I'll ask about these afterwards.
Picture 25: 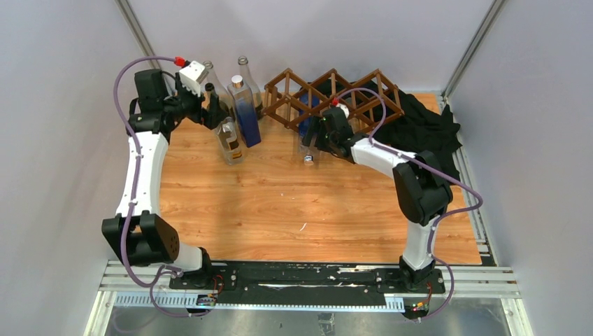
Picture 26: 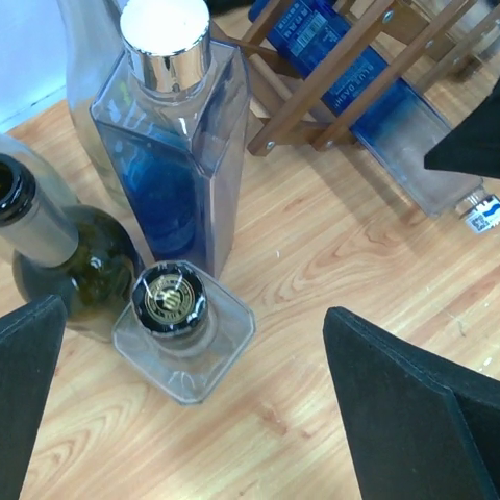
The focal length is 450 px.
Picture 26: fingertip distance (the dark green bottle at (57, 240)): 0.094 m
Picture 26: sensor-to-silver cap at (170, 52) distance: 0.162 m
